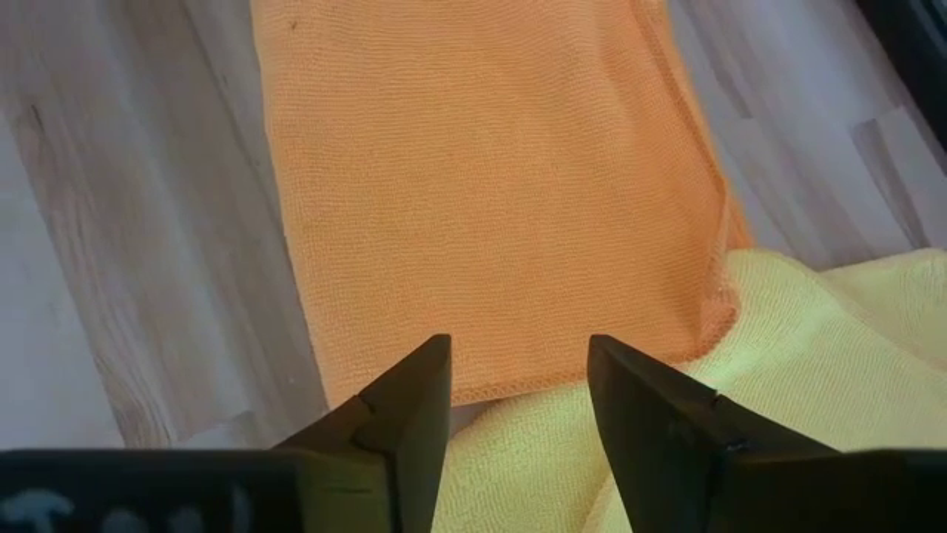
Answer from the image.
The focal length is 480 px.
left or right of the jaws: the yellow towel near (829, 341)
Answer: right
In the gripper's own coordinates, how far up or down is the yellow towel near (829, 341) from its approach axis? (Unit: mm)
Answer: 46 down
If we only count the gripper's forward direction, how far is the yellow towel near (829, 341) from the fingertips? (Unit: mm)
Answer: 88
